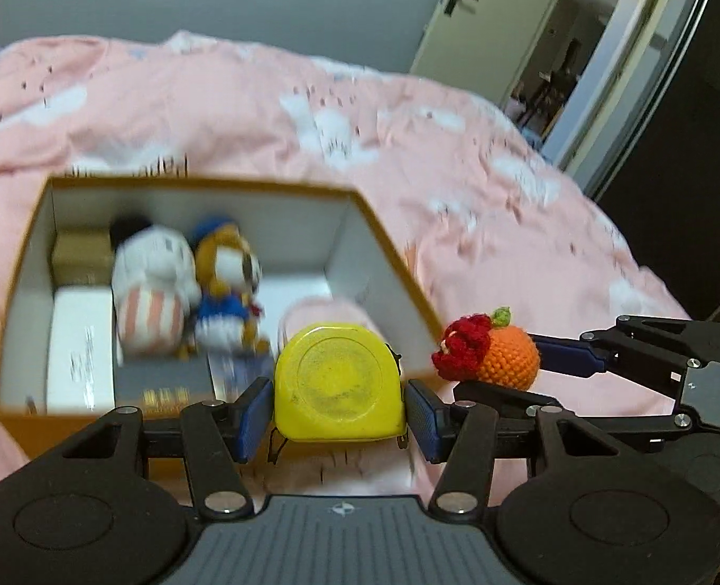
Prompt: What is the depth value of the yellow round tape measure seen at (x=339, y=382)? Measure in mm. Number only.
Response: 141

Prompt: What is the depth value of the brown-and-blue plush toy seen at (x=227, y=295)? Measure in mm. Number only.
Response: 310

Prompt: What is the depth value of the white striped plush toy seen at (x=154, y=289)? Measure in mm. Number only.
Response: 276

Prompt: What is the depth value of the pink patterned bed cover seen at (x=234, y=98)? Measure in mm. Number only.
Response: 473

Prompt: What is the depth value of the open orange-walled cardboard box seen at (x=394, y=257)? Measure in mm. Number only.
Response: 332

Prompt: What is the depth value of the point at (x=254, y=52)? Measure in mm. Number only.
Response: 865

